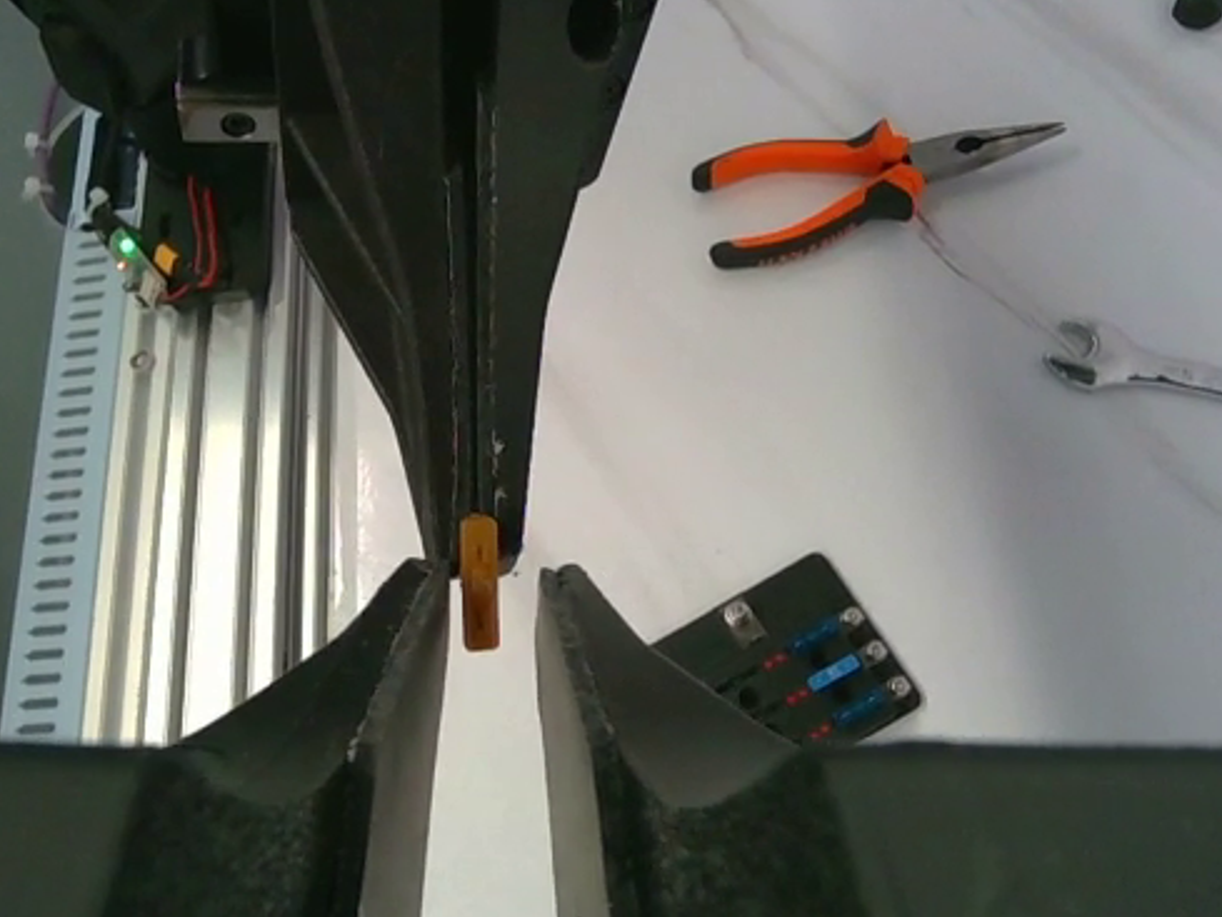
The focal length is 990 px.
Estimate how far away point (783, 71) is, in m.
0.49
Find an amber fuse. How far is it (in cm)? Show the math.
Position in the image: (481, 580)
Endpoints: (479, 513), (479, 650)
Apparent size = 650 − 513 = 137 px
Physical size ≈ 2.2 cm
Distance = focal length × physical size / apparent size = 990 × 2.2 / 137 = 15.9 cm
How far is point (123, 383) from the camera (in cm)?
49.5
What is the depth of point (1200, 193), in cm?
42.0
